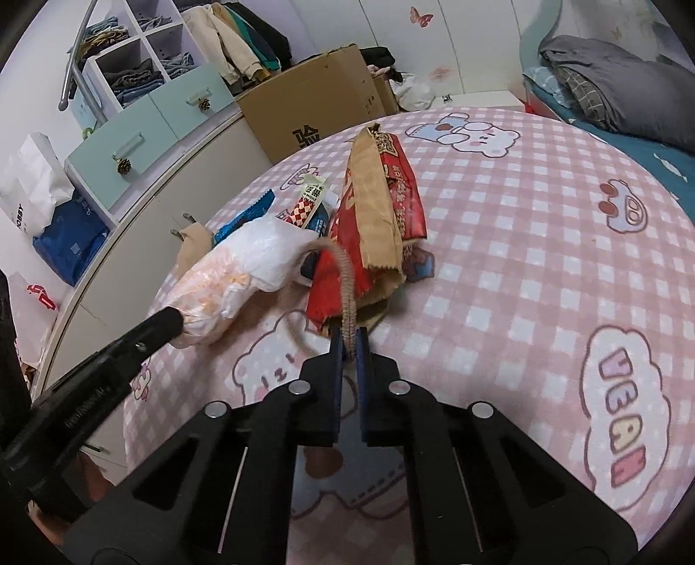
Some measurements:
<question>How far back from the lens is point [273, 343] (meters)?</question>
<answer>That's 0.16 m.</answer>
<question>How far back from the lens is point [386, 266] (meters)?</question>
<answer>That's 0.10 m.</answer>
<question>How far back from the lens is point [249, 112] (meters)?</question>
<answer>That's 0.87 m.</answer>
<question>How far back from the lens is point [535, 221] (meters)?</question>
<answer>That's 0.14 m.</answer>
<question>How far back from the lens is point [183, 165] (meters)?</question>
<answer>That's 0.70 m.</answer>
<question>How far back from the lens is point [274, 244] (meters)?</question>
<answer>That's 0.16 m.</answer>
